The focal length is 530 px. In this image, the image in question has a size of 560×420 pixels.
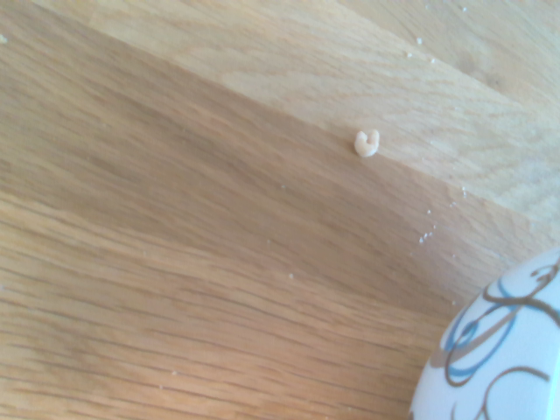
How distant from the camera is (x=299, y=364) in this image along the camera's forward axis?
0.140 metres

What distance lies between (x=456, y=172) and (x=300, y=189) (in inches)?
2.52

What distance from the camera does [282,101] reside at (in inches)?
6.22

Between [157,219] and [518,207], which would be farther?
[518,207]

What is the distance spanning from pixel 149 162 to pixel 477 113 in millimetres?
126

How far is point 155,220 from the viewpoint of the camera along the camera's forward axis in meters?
0.131

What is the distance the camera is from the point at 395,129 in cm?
17.7

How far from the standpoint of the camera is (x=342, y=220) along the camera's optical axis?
0.158 m

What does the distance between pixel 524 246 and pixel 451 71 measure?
0.226 ft

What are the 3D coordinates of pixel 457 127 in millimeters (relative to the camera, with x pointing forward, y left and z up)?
(191, -63, 28)

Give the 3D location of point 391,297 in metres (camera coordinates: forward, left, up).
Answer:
(0.160, -0.033, -0.028)

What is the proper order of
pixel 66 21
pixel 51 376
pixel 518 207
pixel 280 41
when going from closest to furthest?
pixel 51 376 → pixel 66 21 → pixel 280 41 → pixel 518 207

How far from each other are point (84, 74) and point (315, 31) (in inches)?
2.94

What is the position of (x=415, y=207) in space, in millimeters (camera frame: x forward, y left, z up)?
(173, -43, -1)

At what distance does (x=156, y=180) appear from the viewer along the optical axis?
0.133 m

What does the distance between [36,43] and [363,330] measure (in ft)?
0.372

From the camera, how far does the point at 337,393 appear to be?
0.470 ft

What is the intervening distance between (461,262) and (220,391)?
9.2 centimetres

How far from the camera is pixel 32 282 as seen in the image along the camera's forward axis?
115 mm

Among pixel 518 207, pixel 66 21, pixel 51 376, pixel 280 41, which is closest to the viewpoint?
pixel 51 376

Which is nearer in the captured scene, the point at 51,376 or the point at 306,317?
the point at 51,376

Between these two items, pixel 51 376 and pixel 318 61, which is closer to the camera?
pixel 51 376

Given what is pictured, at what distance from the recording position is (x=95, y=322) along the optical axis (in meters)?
0.119
